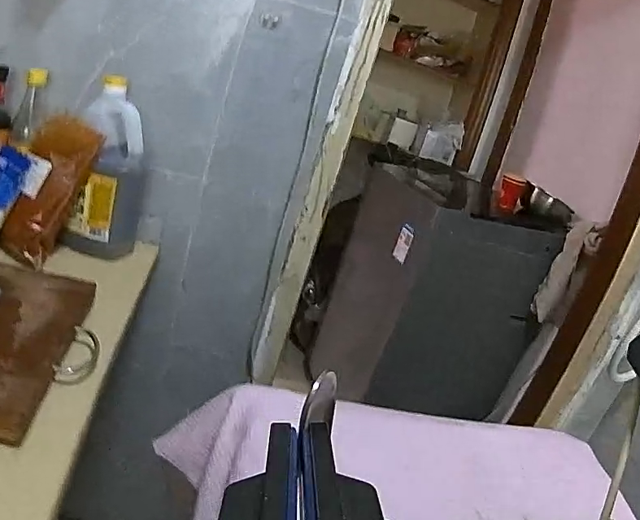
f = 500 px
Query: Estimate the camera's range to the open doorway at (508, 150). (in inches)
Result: 74 in
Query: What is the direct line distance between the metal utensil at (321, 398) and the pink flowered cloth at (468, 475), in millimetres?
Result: 432 mm
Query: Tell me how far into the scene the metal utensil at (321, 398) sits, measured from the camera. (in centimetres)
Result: 13 cm
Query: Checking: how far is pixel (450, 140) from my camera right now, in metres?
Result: 2.01 m
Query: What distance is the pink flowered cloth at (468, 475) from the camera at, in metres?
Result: 0.48 m
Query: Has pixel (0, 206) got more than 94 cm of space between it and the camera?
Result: Nope
